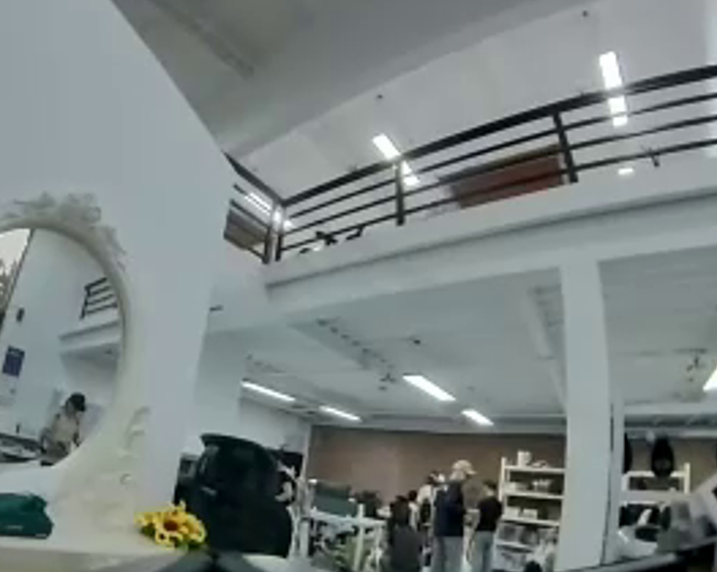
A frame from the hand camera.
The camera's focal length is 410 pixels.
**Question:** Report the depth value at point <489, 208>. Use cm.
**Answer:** 280.1

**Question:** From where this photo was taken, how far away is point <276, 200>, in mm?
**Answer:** 3985

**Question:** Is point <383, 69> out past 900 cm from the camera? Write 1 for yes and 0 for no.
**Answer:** 0

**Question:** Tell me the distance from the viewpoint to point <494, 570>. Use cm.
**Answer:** 570.3

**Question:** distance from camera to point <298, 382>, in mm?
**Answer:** 5175

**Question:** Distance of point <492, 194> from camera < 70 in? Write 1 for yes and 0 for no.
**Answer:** 0

